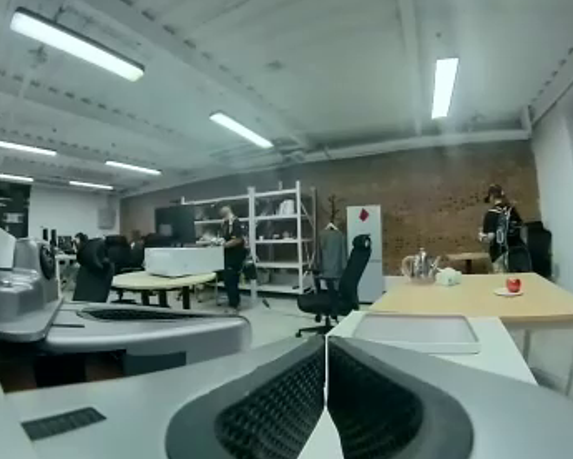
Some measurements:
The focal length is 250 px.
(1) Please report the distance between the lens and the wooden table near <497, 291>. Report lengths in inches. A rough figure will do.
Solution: Around 40 in.
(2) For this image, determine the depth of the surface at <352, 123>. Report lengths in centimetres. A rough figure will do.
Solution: 371 cm from the camera.
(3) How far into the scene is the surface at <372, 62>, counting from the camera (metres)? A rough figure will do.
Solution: That's 2.17 m.
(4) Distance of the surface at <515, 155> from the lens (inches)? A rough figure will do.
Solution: Its depth is about 112 in.
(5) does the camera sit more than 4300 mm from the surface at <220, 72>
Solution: No
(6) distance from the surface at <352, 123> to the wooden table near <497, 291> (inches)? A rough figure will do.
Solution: Roughly 133 in in a straight line.
